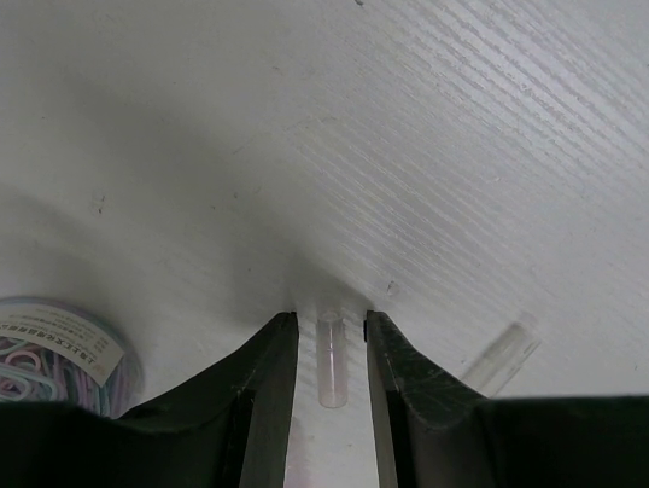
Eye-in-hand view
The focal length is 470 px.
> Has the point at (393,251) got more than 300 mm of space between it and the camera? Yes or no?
no
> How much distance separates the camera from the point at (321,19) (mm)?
119
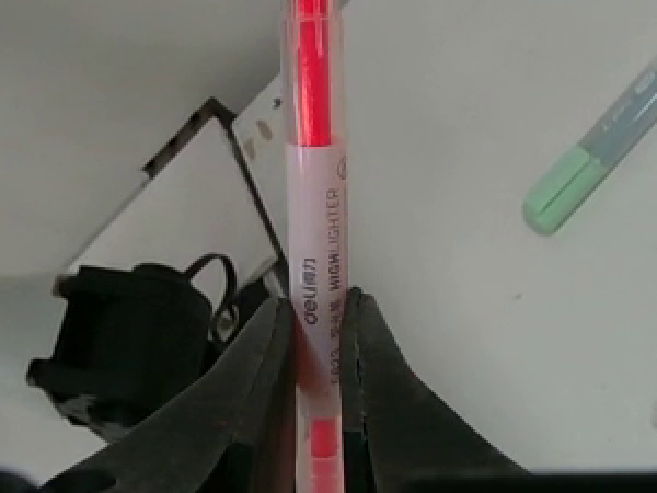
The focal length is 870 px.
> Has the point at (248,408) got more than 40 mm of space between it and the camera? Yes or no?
yes
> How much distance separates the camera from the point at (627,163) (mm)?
432
